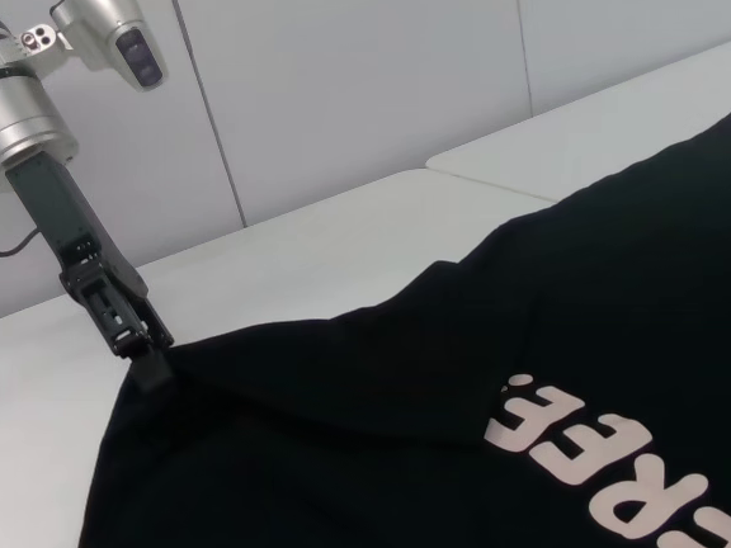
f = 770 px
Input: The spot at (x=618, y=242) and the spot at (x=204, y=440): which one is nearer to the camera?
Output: The spot at (x=204, y=440)
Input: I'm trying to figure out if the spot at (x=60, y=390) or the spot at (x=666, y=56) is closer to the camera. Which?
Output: The spot at (x=60, y=390)
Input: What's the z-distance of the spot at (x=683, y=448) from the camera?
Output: Approx. 13.8 inches
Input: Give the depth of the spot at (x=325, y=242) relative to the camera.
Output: Approx. 28.4 inches
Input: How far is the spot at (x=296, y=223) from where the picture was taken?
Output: Approx. 31.3 inches
